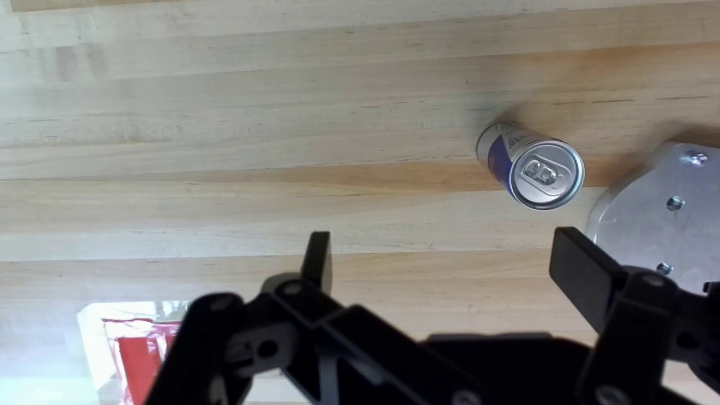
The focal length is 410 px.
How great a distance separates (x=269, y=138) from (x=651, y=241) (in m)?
0.409

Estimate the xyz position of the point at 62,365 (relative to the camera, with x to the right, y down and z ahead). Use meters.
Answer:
(-0.402, 0.218, 0.555)

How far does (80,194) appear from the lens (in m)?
0.480

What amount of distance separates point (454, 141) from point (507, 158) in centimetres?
12.7

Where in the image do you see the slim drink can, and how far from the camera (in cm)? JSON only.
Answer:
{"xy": [532, 165], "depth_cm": 28.9}

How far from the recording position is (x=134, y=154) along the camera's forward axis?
0.460m

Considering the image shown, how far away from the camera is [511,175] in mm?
293

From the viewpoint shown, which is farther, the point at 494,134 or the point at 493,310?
the point at 493,310

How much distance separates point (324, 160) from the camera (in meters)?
0.445

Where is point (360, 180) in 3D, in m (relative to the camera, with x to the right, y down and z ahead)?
(-0.002, -0.025, 0.449)

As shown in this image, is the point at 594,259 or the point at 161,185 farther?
the point at 161,185

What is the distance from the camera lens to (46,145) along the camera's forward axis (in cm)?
46.4

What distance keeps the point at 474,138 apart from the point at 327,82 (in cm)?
16.2

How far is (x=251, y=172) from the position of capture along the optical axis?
1.496ft

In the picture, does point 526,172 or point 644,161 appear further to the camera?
point 644,161

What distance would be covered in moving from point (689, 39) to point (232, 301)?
1.550 ft

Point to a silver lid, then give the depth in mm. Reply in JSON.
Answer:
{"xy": [553, 188], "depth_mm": 293}

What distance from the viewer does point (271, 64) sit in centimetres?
42.0

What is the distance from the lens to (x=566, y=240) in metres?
0.149

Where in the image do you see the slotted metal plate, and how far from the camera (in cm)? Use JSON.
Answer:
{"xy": [658, 233], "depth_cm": 41.7}
